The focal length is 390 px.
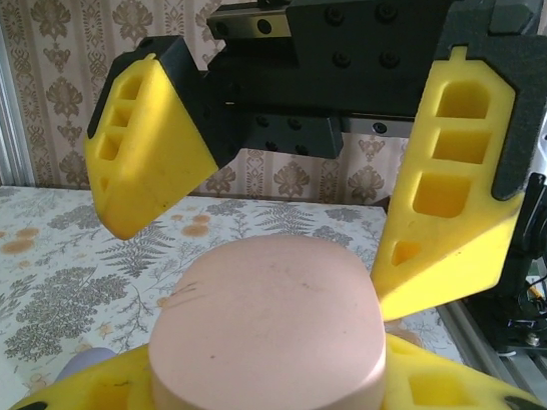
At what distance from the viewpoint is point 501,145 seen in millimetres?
84

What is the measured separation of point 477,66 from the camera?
0.09m

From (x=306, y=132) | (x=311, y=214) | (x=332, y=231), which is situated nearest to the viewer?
(x=306, y=132)

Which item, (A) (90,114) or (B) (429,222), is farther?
(A) (90,114)

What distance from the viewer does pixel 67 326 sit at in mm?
379

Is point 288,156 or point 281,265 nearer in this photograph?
point 281,265

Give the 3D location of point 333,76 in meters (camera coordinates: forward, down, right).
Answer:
(0.141, -0.046, 0.021)

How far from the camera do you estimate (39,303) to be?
409mm

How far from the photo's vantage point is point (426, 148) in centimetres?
9.0

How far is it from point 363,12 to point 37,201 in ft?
2.27

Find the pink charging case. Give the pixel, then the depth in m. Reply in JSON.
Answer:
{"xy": [268, 338], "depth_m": 0.059}

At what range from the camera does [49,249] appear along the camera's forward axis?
1.688ft

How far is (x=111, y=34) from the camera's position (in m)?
0.66

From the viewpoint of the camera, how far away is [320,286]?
0.240 ft

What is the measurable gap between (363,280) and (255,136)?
0.12m

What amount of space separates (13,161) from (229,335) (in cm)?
84.3

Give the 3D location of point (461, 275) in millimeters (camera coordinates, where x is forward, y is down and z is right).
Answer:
(87, 16, 42)
